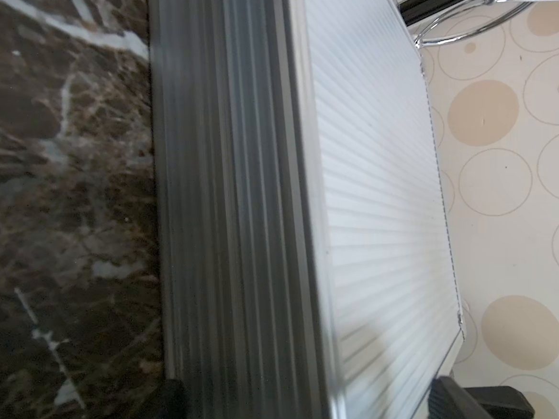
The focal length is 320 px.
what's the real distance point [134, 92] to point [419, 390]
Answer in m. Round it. I'd say 0.15 m.
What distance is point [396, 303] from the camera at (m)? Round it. That's 0.12 m.
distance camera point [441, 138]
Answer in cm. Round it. 56 cm from the camera.
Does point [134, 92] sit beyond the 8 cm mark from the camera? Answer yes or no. yes
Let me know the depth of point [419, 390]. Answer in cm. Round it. Looks like 12 cm.
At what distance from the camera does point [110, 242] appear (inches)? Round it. Maybe 4 in.
